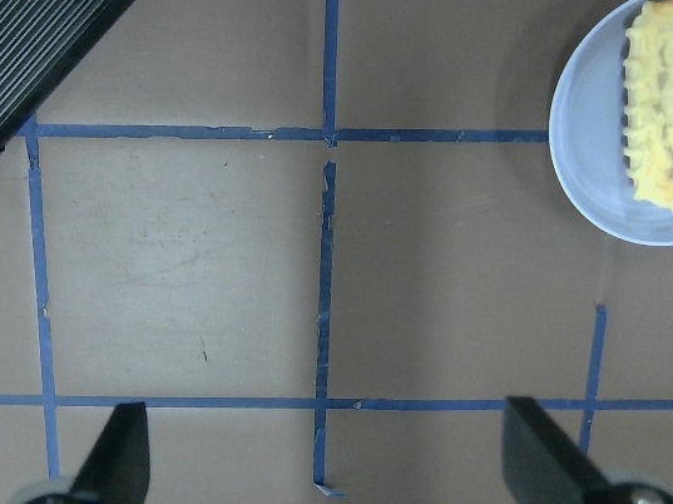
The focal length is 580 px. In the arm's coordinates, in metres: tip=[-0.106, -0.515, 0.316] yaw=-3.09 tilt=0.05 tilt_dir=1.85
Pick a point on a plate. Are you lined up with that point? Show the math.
Plate: pixel (590, 95)
Where the gripper would land: (288, 210)
Gap right in the picture ≈ 0.240 m
Gap up in the picture ≈ 0.087 m
Picture right, in the arm's axes = (cos(yaw), sin(yaw)) = (cos(-3.09), sin(-3.09)) = (-0.999, -0.052)
Picture up, in the arm's axes = (-sin(yaw), cos(yaw)) = (0.052, -0.999)
Move = gap right × picture right + gap up × picture up = 0.240 × (-0.999, -0.052) + 0.087 × (0.052, -0.999) = (-0.235, -0.099) m
Target = tip + move = (-0.106, -0.515) + (-0.235, -0.099) = (-0.341, -0.614) m
Length of the move = √((-0.235)² + (-0.099)²) = 0.255 m
Lined up (within 0.02 m)? 0.255 ≥ 0.02, so no
